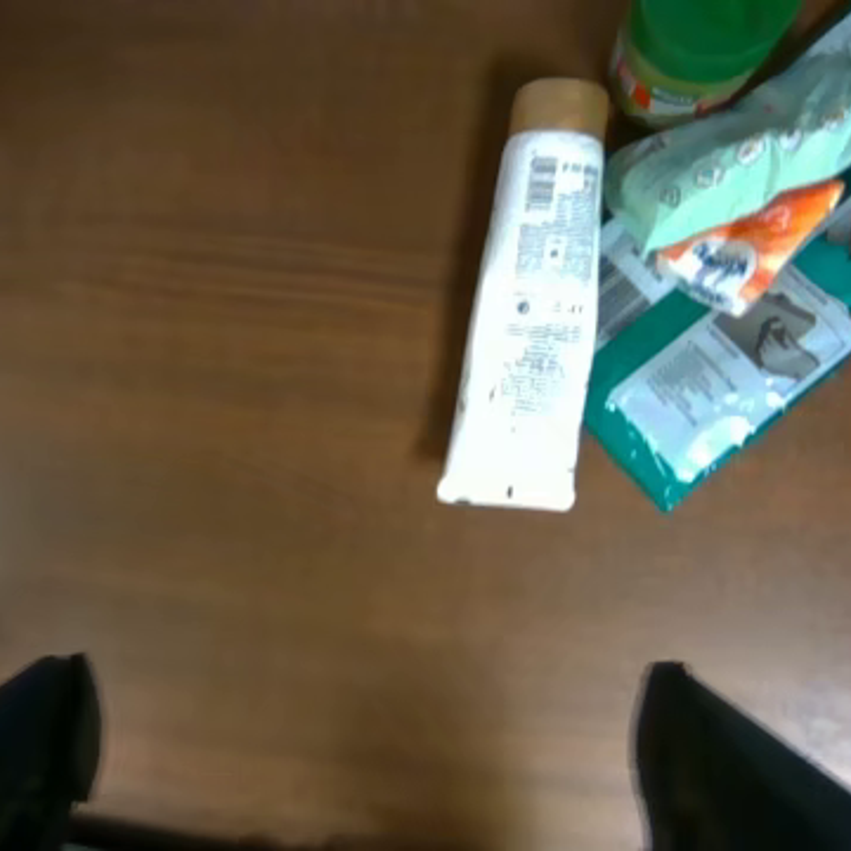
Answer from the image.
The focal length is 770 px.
Let me know the depth of the printed barcode seen at [544, 166]. No need to be exact. 0.37 metres.
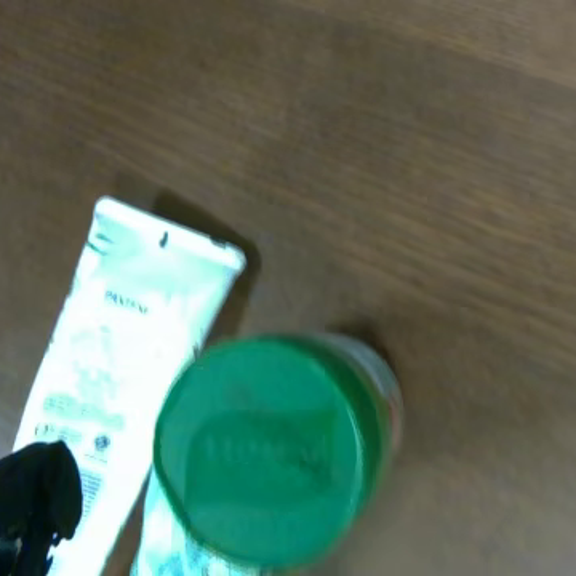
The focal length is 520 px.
Let me know the depth of the tube seen at [156, 272]. No need to be exact. 0.23 metres.
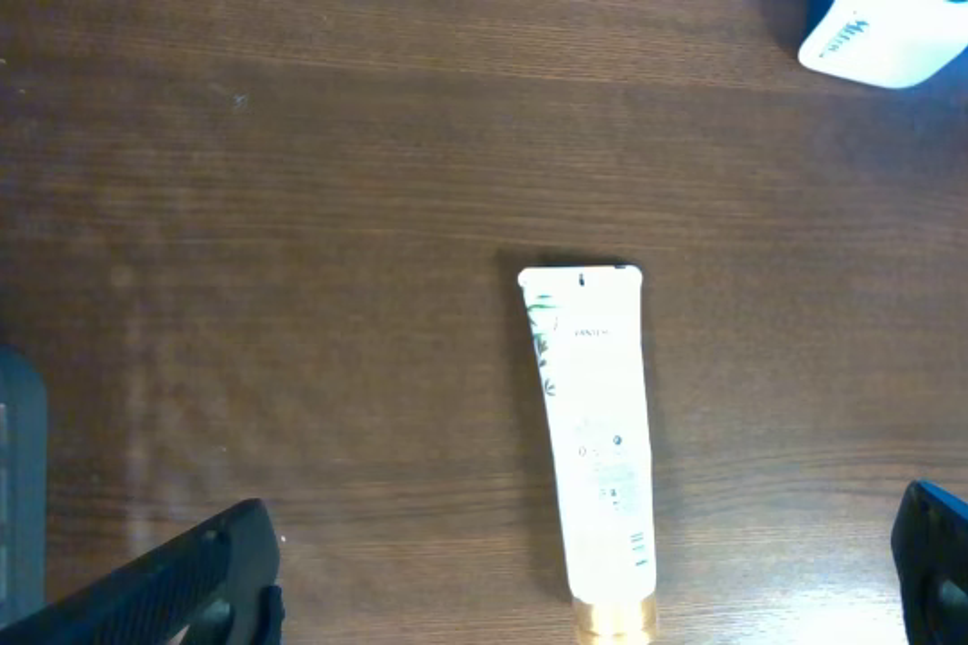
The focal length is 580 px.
Let me know the depth of the tube seen at [583, 298]. No need to be exact. 0.34 metres.
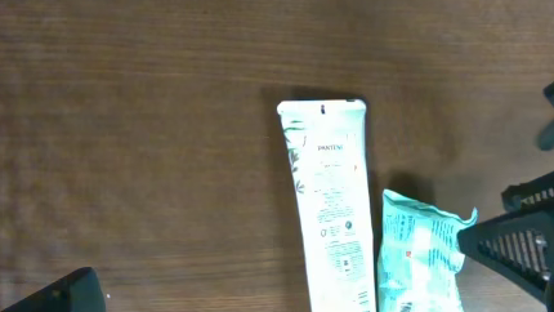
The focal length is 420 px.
Let me know the depth of the package seen at [421, 257]. No need to be exact. 0.33 metres.
